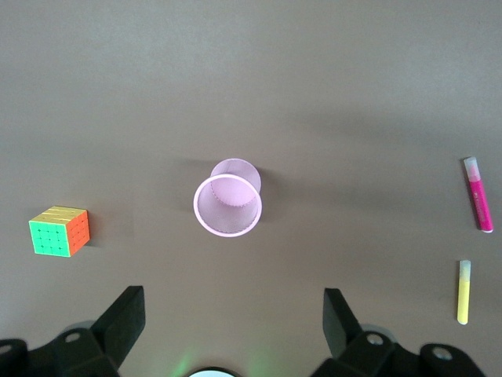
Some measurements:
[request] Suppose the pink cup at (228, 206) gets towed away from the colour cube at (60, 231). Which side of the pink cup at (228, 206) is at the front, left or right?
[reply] Right.
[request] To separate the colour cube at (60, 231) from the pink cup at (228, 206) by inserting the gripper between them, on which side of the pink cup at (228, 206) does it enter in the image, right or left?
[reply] Left.
